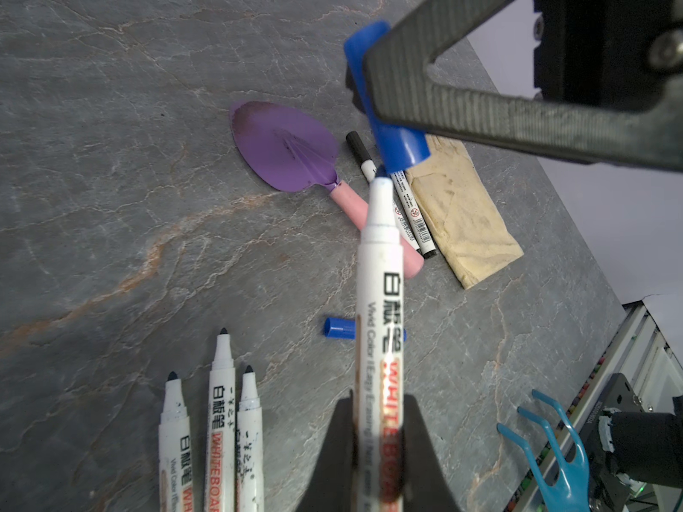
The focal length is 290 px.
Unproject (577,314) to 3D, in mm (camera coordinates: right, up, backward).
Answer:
(332, -76, -373)

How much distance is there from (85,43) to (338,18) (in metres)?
0.280

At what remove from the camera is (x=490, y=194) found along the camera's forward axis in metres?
0.385

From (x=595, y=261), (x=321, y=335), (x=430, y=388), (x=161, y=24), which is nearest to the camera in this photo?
(x=321, y=335)

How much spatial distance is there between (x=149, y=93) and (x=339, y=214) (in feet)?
0.551

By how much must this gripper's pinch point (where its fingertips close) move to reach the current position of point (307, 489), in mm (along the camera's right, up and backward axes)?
(-16, 3, 31)

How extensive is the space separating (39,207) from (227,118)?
0.438 feet

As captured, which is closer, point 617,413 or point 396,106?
point 396,106

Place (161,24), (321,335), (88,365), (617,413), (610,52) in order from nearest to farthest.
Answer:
1. (610,52)
2. (88,365)
3. (321,335)
4. (161,24)
5. (617,413)

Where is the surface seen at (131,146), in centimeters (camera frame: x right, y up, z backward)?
(-14.3, 7.1, -21.4)

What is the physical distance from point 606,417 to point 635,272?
322 mm

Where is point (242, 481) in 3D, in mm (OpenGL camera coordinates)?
(-52, -113, -163)

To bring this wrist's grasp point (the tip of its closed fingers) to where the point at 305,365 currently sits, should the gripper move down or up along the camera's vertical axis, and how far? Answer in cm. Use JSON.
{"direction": "down", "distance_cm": 2.2}

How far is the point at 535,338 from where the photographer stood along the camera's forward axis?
31.7 centimetres

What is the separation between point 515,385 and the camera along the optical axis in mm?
279

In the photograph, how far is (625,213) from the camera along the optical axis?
0.451 m

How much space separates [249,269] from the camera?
0.708 feet

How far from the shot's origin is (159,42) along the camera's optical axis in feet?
0.832

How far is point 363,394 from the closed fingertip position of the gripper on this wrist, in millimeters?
24

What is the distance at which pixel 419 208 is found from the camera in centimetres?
30.7

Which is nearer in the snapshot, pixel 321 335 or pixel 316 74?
pixel 321 335

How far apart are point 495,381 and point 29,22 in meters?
0.452

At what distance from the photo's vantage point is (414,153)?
77mm

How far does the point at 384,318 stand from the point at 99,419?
0.169m

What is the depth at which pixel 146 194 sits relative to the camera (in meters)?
0.207

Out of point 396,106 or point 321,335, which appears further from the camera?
point 321,335

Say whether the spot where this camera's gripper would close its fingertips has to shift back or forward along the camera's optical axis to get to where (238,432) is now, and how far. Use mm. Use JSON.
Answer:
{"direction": "forward", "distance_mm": 78}
